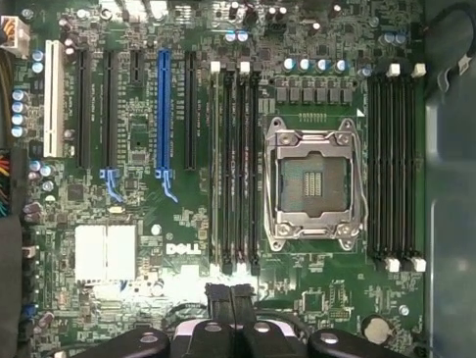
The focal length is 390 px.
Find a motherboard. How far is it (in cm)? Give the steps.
Pixel: (199, 136)
Edge pixels: (31, 168), (423, 167)
Size in pixels = √((423 - 31)² + (168 - 167)²) = 392 px
Real size ≈ 30.4 cm
Depth = focal length × real size / size in pixels = 390 × 30.4 / 392 = 30.2 cm
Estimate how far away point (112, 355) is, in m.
0.084
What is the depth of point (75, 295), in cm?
29.3
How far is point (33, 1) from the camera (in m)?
0.295
